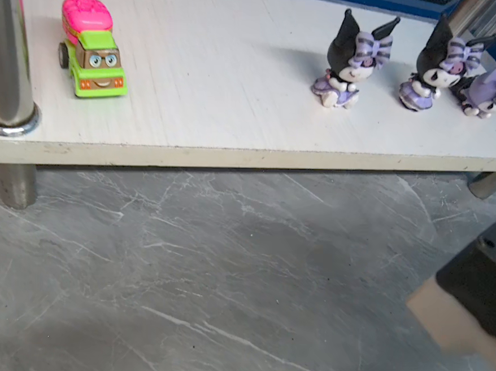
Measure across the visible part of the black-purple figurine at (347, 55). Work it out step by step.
Physical span ≈ 3.7 cm
Edge pixels: (328, 47), (377, 68)
Span in pixels = √((377 − 328)² + (68 − 47)²) = 53 px
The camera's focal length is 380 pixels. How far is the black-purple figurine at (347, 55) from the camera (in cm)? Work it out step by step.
Distance from the camera = focal length × physical span / span in pixels = 380 × 3.7 / 53 = 26.5 cm
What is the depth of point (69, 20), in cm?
20.7
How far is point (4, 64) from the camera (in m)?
0.170
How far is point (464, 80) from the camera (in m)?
0.357
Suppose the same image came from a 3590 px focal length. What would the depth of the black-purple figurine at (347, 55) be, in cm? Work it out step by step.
Distance from the camera = focal length × physical span / span in pixels = 3590 × 3.7 / 53 = 250.6 cm
